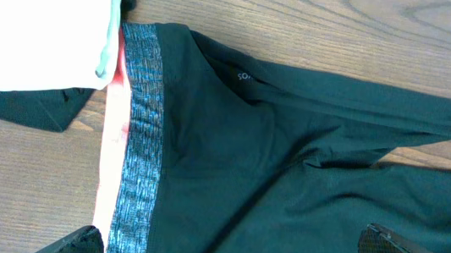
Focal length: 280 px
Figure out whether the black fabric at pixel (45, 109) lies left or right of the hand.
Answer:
Left
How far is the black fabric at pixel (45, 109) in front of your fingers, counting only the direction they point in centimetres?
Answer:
Approximately 19.1 centimeters
